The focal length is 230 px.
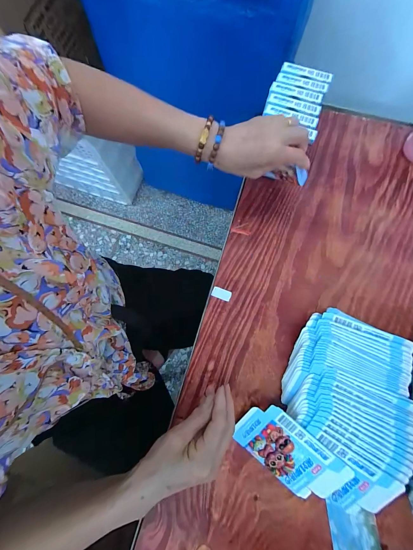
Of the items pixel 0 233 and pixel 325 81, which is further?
pixel 325 81

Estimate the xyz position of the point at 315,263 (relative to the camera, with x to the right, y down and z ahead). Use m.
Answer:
(0.190, -0.021, 0.396)

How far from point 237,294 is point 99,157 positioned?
2.513ft

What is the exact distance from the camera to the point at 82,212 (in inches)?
44.53

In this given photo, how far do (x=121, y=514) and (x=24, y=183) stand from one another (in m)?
0.357

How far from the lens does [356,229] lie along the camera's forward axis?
408 mm

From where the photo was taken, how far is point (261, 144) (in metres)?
0.303

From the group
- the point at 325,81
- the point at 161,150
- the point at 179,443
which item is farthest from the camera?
the point at 161,150

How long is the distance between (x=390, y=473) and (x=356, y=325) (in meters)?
0.184

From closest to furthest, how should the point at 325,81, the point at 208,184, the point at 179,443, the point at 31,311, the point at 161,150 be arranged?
the point at 31,311 < the point at 179,443 < the point at 325,81 < the point at 161,150 < the point at 208,184

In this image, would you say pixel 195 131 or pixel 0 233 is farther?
pixel 195 131

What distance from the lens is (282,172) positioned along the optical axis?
0.377m

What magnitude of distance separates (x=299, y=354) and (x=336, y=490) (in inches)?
7.17

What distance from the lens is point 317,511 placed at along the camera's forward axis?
12.52 inches

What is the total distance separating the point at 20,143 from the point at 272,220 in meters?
0.357

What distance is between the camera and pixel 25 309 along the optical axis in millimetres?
199

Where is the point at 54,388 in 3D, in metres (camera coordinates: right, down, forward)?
(-0.180, 0.135, 0.269)

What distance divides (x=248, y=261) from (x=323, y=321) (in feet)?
0.491

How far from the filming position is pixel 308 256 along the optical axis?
0.398 meters

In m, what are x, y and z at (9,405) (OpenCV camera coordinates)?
(-0.186, 0.122, 0.213)

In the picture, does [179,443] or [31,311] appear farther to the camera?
[179,443]

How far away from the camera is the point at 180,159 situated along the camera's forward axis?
103.2cm

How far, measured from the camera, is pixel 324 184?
0.433 m
